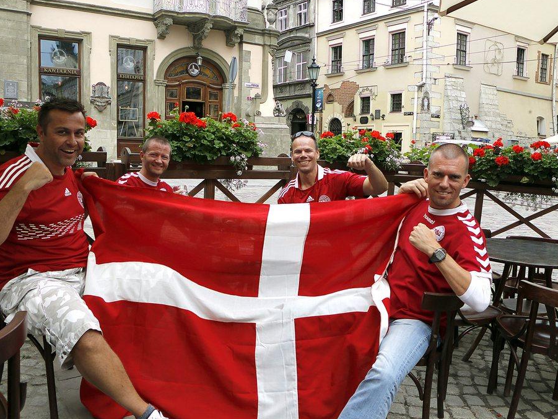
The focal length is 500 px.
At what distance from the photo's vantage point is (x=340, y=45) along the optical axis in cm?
3265

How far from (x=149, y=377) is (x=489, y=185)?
4357 mm

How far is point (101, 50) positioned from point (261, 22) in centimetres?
610

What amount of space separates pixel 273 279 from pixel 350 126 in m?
28.5

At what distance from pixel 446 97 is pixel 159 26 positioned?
53.5ft

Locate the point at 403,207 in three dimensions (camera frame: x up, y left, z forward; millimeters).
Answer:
(9, -748, 3020)

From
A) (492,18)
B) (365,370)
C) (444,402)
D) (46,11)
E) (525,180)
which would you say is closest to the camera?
(365,370)

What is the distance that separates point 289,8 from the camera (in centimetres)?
3682

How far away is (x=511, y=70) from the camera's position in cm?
3004

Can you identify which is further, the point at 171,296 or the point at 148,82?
the point at 148,82

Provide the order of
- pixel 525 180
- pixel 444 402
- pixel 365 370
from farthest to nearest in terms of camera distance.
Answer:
pixel 525 180
pixel 444 402
pixel 365 370

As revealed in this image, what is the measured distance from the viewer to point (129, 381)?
8.45 feet

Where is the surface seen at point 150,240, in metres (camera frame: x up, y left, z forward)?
(-0.19, 0.78, 3.03)

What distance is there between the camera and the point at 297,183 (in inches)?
161

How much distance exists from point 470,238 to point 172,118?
2.86 meters

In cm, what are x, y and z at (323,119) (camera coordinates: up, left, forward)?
(608, -301, 3387)

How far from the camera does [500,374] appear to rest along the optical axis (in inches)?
145

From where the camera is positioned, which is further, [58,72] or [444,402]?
[58,72]

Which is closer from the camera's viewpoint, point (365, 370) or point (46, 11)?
point (365, 370)

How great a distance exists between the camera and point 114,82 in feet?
56.8

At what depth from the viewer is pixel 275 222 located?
9.78ft

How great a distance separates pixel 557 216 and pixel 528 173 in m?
7.77

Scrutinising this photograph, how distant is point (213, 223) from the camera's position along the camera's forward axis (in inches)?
118
